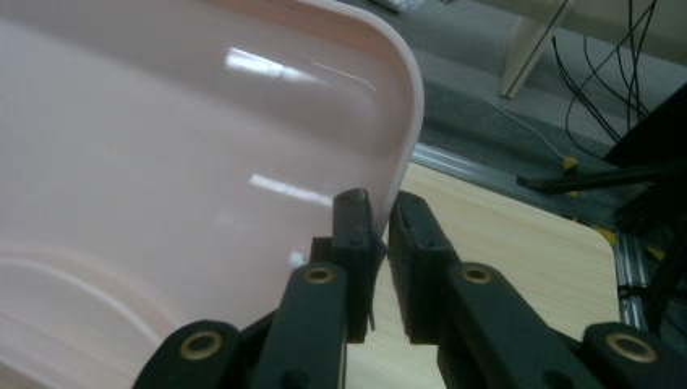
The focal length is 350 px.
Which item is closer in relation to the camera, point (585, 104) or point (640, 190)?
point (640, 190)

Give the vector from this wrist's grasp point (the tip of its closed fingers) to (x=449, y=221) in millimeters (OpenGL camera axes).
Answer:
(97, -17, -235)

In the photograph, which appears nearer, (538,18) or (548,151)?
(538,18)

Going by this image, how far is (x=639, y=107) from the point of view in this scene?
1250 mm

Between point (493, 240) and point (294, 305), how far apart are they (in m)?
0.320

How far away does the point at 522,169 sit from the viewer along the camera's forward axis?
1193 millimetres

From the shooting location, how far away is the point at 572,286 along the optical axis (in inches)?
12.64

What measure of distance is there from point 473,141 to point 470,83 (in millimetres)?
314

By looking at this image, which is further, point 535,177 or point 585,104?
point 585,104

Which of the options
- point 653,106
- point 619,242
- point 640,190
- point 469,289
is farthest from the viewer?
point 653,106

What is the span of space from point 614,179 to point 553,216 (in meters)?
0.811

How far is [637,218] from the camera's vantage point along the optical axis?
3.345 ft

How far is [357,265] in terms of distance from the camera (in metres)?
0.078

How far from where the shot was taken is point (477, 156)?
120.6 centimetres

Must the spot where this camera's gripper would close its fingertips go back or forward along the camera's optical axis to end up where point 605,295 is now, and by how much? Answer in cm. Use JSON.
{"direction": "forward", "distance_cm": 20.7}

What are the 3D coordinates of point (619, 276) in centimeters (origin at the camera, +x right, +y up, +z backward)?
(78.1, -22.7, -98.1)

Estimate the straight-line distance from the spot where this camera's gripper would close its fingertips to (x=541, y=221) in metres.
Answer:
0.315

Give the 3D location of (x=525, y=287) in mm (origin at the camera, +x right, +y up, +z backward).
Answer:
(166, -83, -316)

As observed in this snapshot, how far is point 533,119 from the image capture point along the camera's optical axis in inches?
52.05

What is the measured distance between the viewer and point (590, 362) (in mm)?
54

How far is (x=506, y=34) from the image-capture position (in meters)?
1.621

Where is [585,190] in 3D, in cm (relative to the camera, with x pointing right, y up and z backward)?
(72.0, 1.6, -103.1)

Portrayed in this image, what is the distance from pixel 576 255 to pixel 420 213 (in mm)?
326

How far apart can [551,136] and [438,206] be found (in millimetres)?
1160

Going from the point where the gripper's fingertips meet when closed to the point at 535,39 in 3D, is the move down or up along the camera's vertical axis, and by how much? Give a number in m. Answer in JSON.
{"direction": "up", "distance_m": 0.537}

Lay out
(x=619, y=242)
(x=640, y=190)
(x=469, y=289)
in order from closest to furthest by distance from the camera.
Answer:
(x=469, y=289) → (x=619, y=242) → (x=640, y=190)

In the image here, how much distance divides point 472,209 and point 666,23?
43.69 inches
